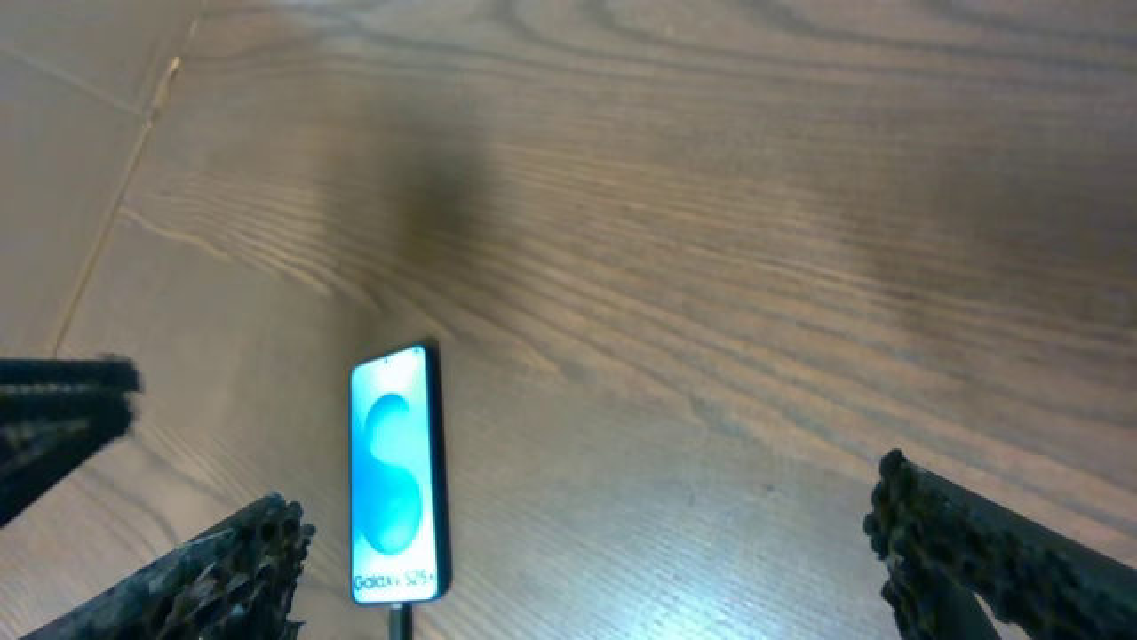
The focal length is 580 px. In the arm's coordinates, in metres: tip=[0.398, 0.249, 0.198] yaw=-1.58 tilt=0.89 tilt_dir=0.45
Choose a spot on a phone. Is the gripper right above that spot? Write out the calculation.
Phone: pixel (400, 532)
Going straight down, the gripper lands at: (775, 526)
Offset right in the image ≈ -0.222 m
Offset up in the image ≈ -0.006 m
Image right, in the arm's axes = (cos(yaw), sin(yaw)) = (cos(-1.58), sin(-1.58)) = (-0.009, -1.000)
Image up, in the arm's axes = (-sin(yaw), cos(yaw)) = (1.000, -0.009)
Move = offset right × image right + offset up × image up = -0.222 × (-0.009, -1.000) + (-0.006) × (1.000, -0.009) = (-0.004, 0.222) m
Goal = tip + move = (0.398, 0.249) + (-0.004, 0.222) = (0.394, 0.471) m
Length of the move = √((-0.004)² + 0.222²) = 0.222 m
Lined up (within 0.02 m)? 0.222 ≥ 0.02, so no
